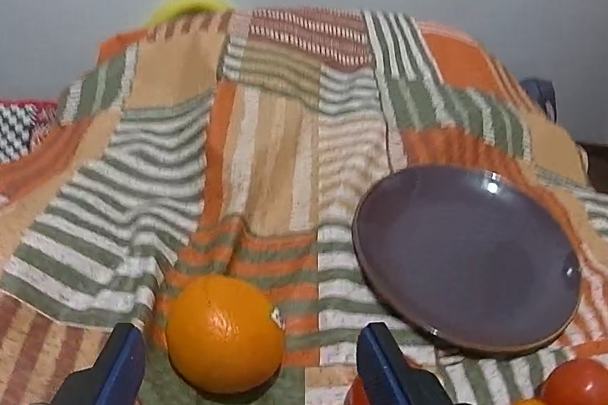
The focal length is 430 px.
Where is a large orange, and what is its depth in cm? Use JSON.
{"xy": [225, 335], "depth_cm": 20.6}
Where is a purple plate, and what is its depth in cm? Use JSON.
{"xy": [467, 256], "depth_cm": 30.3}
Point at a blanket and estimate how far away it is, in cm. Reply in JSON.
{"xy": [182, 205], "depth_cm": 35.3}
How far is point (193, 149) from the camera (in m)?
0.395
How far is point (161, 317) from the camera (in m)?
0.248
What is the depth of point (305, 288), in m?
0.279
